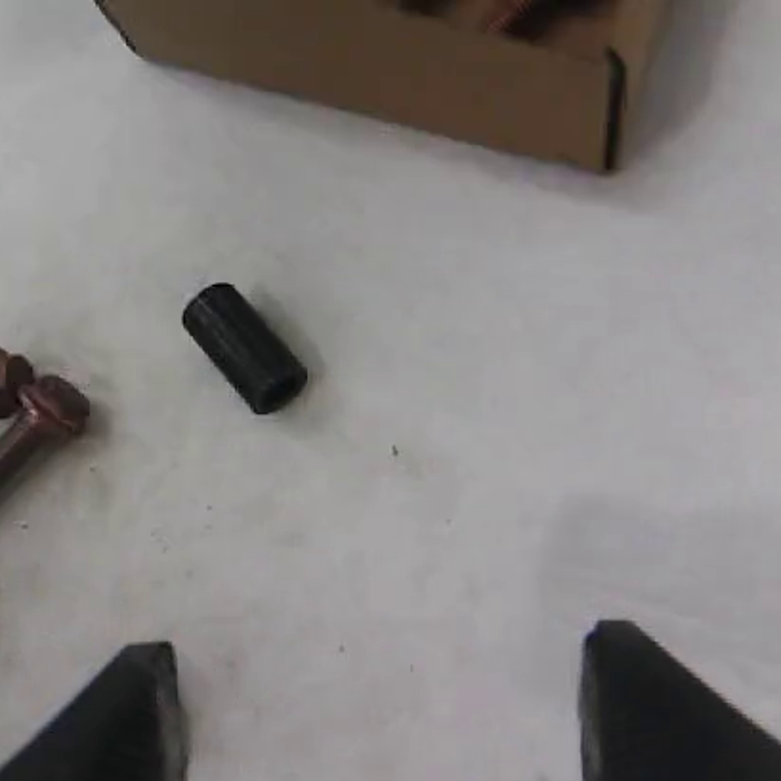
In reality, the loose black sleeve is 1.8cm wide.
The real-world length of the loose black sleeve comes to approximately 3.8cm.
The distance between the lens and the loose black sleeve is 24.4cm.
